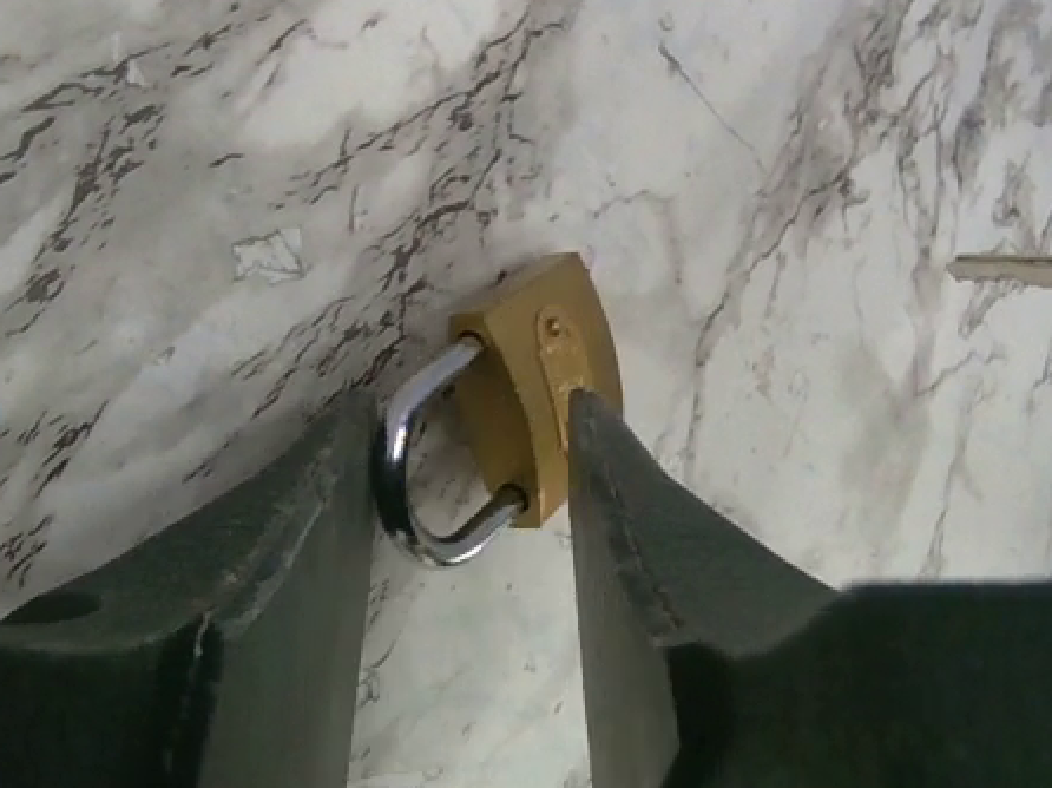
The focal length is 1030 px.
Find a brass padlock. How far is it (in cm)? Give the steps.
Position in the image: (529, 352)
Edges: (408, 548), (594, 289)
Apparent size = sqrt((594 - 408)^2 + (548 - 289)^2) = 319 px
Real size ≈ 5.4 cm
Distance = focal length * real size / apparent size = 1030 * 5.4 / 319 = 17.4 cm
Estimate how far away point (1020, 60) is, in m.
0.33
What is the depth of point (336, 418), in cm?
12.8
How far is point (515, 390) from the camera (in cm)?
16.2
